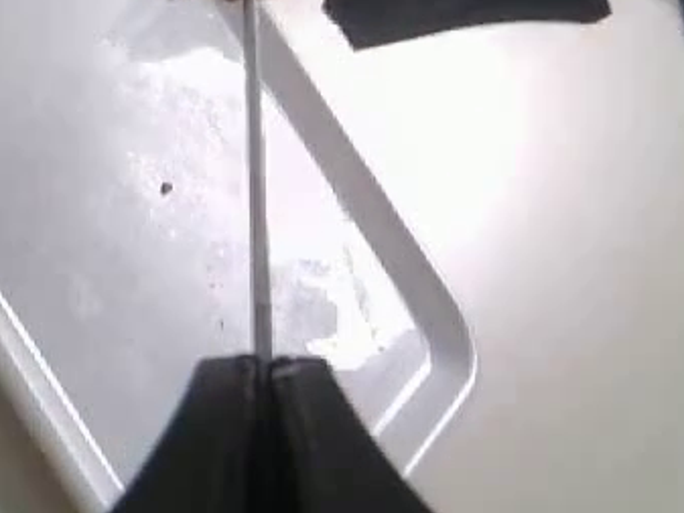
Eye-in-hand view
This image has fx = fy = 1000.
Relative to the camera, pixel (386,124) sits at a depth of 440 millimeters.
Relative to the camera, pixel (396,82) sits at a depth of 462 millimeters.
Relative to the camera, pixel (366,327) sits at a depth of 370 millimeters.
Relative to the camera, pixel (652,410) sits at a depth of 509 millimeters.
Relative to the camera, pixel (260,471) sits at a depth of 104 millimeters.
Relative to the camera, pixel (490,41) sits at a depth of 553 millimeters.
